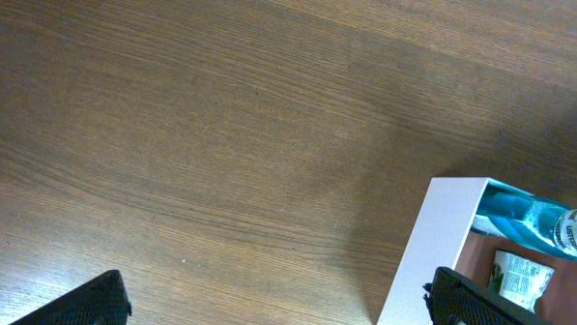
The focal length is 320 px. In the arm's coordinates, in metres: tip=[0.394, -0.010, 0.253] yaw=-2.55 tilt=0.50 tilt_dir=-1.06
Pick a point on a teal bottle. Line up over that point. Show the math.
Teal bottle: pixel (524, 218)
Where the gripper would land: (270, 214)
Error right in the picture ≈ 0.189 m
Error up in the picture ≈ 0.009 m
Picture right, in the arm's axes = (cos(yaw), sin(yaw)) = (cos(-2.55), sin(-2.55)) = (-0.830, -0.558)
Picture up, in the arm's axes = (-sin(yaw), cos(yaw)) = (0.558, -0.830)
Move = error right * picture right + error up * picture up = 0.189 * (-0.830, -0.558) + 0.009 * (0.558, -0.830) = (-0.152, -0.113) m
Target = tip + move = (0.394, -0.010) + (-0.152, -0.113) = (0.242, -0.123) m
Distance to move = sqrt((-0.152)^2 + (-0.113)^2) = 0.189 m
Lined up to begin with (within 0.02 m)? 0.189 >= 0.02, so no
